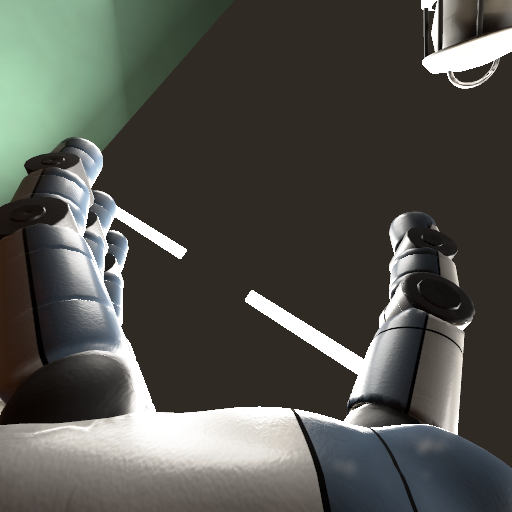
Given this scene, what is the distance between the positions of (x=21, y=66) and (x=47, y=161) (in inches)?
132.18

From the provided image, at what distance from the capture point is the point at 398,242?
0.124 meters

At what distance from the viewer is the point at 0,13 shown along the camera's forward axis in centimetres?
212.8

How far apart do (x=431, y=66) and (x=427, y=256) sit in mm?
439

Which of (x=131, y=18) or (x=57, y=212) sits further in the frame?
(x=131, y=18)

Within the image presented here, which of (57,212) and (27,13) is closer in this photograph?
(57,212)

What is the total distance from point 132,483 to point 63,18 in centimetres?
360.3

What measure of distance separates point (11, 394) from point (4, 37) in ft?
11.161

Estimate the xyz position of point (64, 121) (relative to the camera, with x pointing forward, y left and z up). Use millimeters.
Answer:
(2771, 1914, 1344)

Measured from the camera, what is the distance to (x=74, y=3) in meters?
2.442

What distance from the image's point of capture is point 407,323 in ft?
0.260

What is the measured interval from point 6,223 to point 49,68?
3.468 m

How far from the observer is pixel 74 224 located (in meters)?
0.073

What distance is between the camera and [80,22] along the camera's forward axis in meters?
2.532

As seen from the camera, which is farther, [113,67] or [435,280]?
[113,67]

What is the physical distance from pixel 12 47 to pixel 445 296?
3.438 metres

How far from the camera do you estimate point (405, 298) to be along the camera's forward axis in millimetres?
87

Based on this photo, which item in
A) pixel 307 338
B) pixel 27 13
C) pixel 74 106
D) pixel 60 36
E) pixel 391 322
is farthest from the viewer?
pixel 74 106

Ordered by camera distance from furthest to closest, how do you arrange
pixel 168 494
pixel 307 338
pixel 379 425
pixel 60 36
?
1. pixel 60 36
2. pixel 307 338
3. pixel 379 425
4. pixel 168 494

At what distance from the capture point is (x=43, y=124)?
104.18 inches

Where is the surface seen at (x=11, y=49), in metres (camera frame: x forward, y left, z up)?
(2.259, 1.992, 1.683)

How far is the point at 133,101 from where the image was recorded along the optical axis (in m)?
3.228

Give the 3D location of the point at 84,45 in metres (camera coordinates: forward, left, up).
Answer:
(2.630, 1.627, 1.997)
